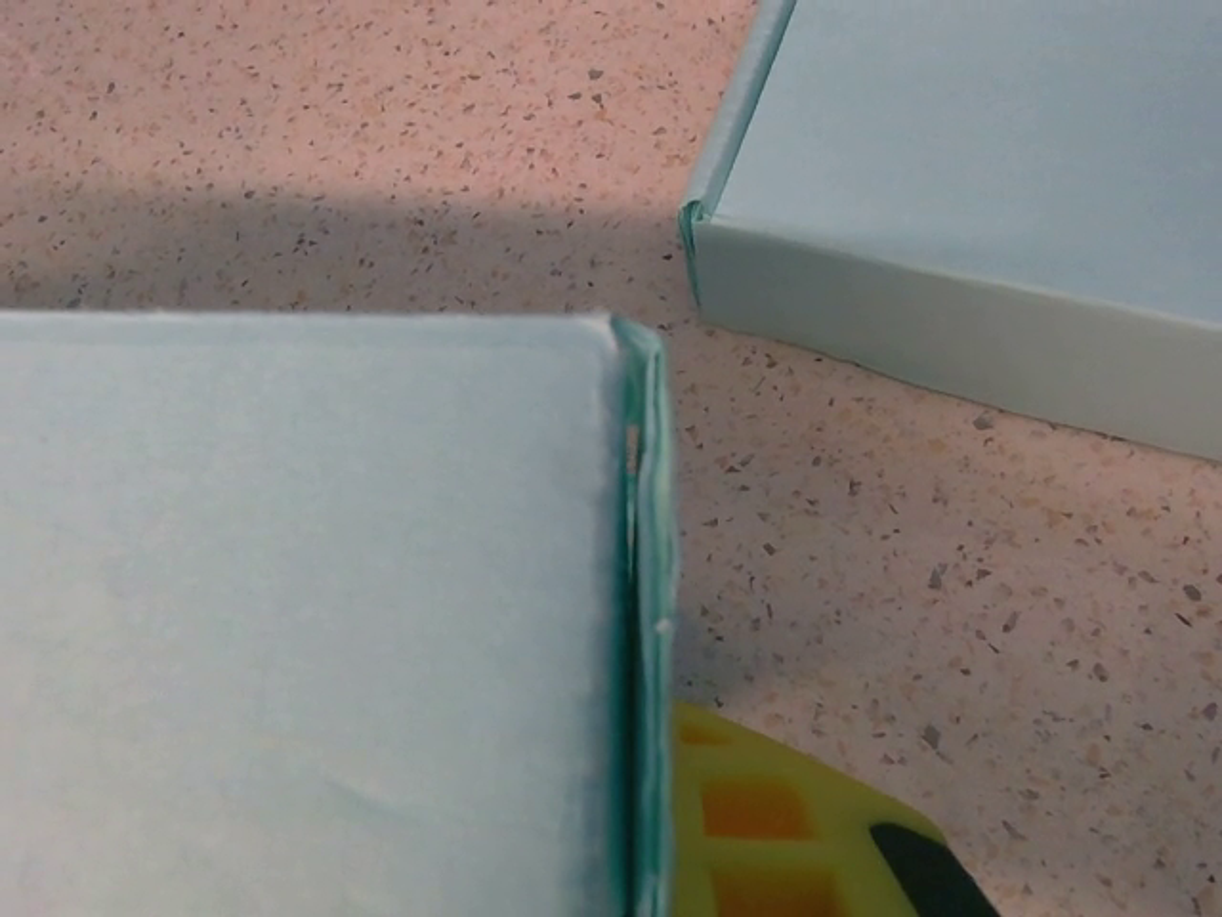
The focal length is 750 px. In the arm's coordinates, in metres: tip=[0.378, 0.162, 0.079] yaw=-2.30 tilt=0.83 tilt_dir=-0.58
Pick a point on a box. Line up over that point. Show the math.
Box: pixel (961, 199)
Going straight down, the gripper lands at: (624, 744)
Gap right in the picture ≈ 0.060 m
Gap up in the picture ≈ 0.093 m
Picture right, in the arm's axes = (cos(yaw), sin(yaw)) = (cos(-2.30), sin(-2.30)) = (-0.666, -0.746)
Picture up, in the arm's axes = (-sin(yaw), cos(yaw)) = (0.746, -0.666)
Move = gap right × picture right + gap up × picture up = 0.060 × (-0.666, -0.746) + 0.093 × (0.746, -0.666) = (0.029, -0.107) m
Target = tip + move = (0.378, 0.162) + (0.029, -0.107) = (0.407, 0.055) m
Distance to move = √(0.029² + (-0.107)²) = 0.111 m
Lined up before moving (within 0.02 m)? 0.111 ≥ 0.02, so no
